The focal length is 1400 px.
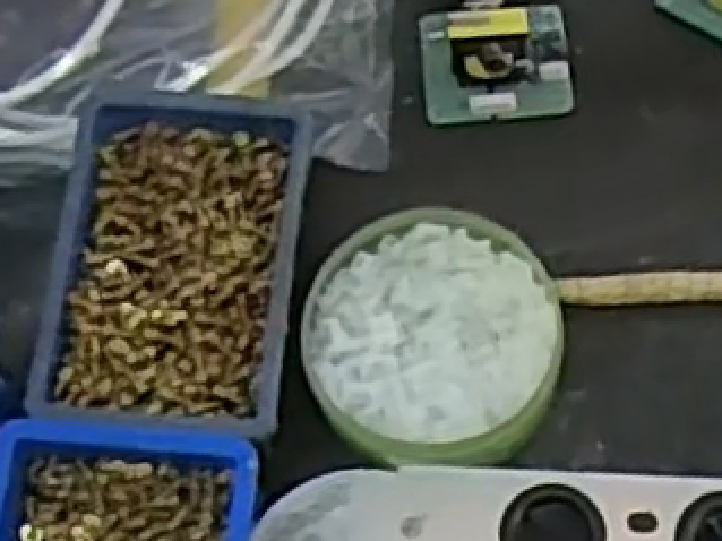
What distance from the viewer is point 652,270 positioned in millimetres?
579

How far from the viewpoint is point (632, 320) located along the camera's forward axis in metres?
0.574

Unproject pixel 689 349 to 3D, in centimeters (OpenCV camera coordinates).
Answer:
(13.5, 3.3, 56.9)

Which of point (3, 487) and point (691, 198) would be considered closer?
point (3, 487)

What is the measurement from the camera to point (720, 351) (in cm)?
56.7

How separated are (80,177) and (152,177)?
2.9cm

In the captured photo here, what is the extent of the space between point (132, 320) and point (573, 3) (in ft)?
0.826

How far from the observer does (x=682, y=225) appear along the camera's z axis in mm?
590

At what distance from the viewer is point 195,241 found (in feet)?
1.838

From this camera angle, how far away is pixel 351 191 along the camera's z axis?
1.995 ft

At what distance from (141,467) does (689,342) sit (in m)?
0.226

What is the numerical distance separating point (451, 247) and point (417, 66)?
11.1 cm

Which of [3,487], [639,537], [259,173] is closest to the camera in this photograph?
[639,537]

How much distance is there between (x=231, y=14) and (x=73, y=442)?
0.726 feet

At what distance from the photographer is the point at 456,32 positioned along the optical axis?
0.607 metres

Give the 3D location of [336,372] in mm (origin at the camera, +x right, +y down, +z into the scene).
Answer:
(-10, 40, 544)

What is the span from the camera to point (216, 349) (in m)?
0.541

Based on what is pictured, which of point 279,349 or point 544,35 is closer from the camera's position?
point 279,349

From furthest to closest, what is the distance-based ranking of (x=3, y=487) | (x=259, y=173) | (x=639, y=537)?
(x=259, y=173) → (x=3, y=487) → (x=639, y=537)

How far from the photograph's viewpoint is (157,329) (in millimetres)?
545

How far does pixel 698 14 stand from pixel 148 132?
24.9 centimetres

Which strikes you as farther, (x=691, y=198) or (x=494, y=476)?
(x=691, y=198)

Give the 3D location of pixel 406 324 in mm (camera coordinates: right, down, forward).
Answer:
(18, 22, 557)
